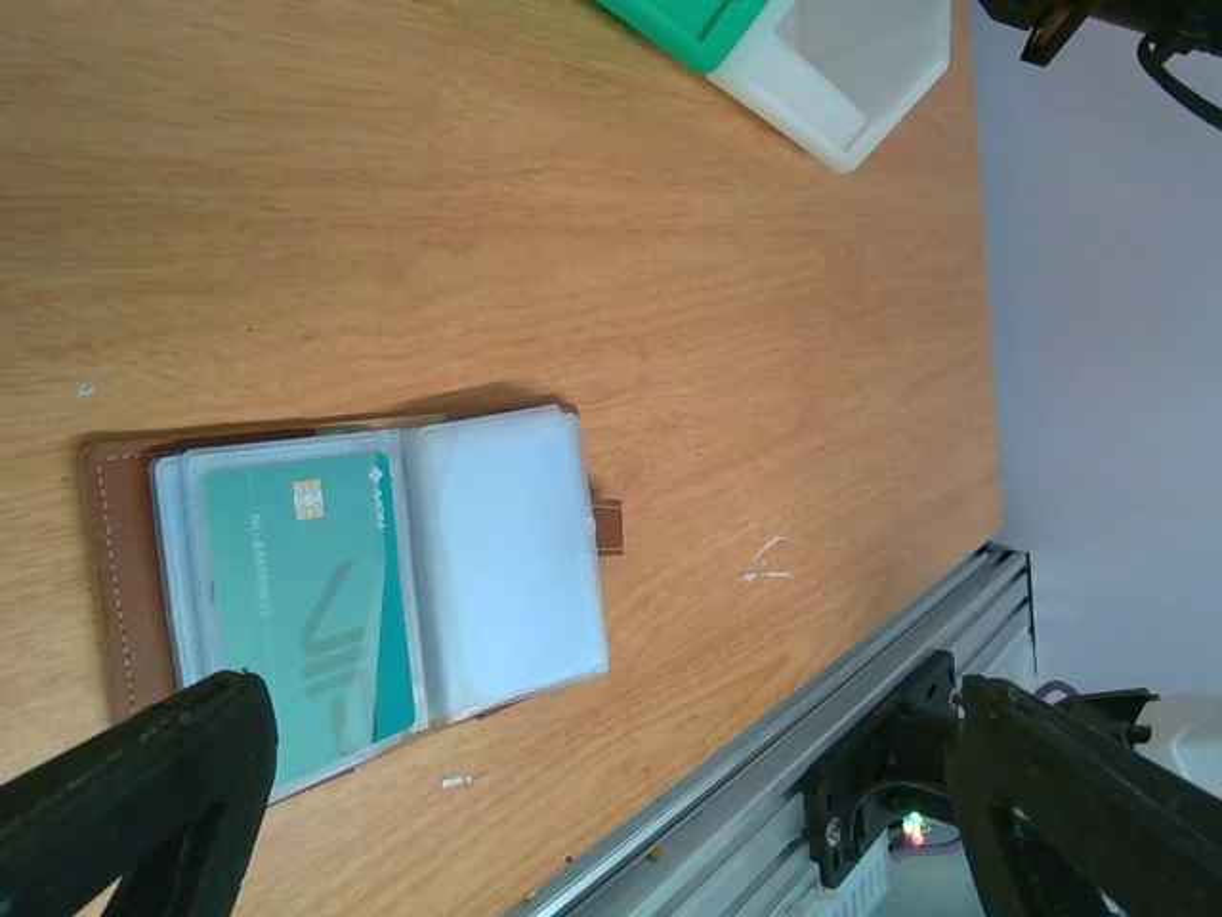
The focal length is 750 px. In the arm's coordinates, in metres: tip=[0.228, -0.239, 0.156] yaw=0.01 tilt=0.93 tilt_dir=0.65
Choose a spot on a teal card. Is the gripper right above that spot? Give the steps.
Teal card: at (302, 533)
Spot straight below the gripper: (220, 601)
Error right in the picture ≈ 0.020 m
Error up in the picture ≈ 0.017 m
Picture right, in the arm's axes = (cos(yaw), sin(yaw)) = (cos(0.01), sin(0.01)) = (1.000, 0.010)
Picture up, in the arm's axes = (-sin(yaw), cos(yaw)) = (-0.010, 1.000)
Move = error right × picture right + error up × picture up = 0.020 × (1.000, 0.010) + 0.017 × (-0.010, 1.000) = (0.020, 0.017) m
New position = tip + move = (0.228, -0.239) + (0.020, 0.017) = (0.248, -0.222) m
Length of the move = √(0.020² + 0.017²) = 0.026 m
Lined up (within 0.02 m)? 0.026 ≥ 0.02, so no
